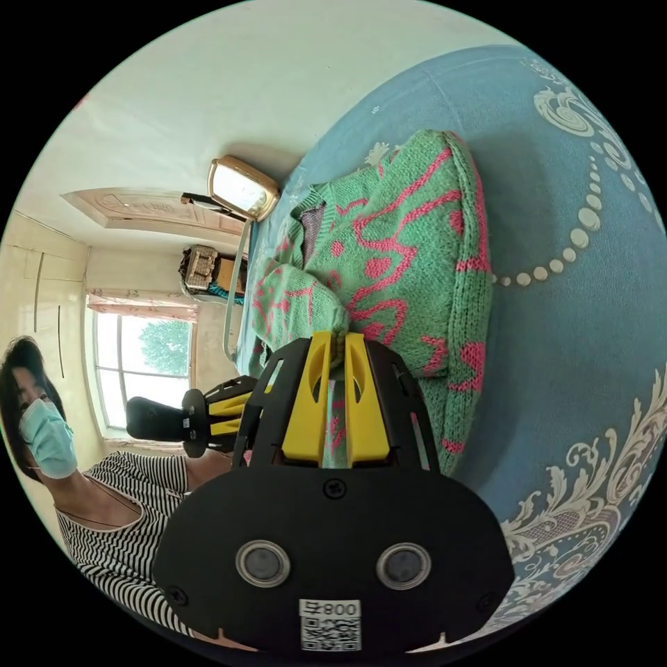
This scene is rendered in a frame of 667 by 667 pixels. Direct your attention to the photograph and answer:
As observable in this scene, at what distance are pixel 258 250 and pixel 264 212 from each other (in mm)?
240

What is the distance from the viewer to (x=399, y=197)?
17.8cm

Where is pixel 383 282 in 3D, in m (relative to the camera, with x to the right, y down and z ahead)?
(0.050, -0.059, 0.198)

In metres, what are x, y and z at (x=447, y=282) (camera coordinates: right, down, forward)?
(0.092, -0.046, 0.141)

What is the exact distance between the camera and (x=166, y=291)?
256.6 cm

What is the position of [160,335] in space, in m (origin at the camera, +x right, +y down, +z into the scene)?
(-3.323, -0.036, 2.789)

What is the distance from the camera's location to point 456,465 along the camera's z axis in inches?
5.52

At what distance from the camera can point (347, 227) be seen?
0.759 feet

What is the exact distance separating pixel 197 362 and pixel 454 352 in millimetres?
4097

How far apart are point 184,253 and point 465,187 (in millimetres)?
3246

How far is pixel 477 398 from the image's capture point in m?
0.125

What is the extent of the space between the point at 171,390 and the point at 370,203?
464.2 cm

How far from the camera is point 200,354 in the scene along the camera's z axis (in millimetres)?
3154

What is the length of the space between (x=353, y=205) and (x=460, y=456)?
0.386m

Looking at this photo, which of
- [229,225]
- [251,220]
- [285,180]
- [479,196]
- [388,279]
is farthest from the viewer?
[229,225]

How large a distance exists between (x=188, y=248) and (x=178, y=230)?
63.5 centimetres

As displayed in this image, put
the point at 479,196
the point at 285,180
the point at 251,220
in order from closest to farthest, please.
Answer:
the point at 479,196 → the point at 285,180 → the point at 251,220

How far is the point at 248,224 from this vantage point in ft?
3.566

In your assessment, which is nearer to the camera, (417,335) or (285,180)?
(417,335)

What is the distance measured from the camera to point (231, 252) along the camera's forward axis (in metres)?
2.407

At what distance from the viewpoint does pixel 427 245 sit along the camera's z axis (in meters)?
0.144

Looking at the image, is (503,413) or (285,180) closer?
(503,413)

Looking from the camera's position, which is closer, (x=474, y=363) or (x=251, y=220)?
(x=474, y=363)
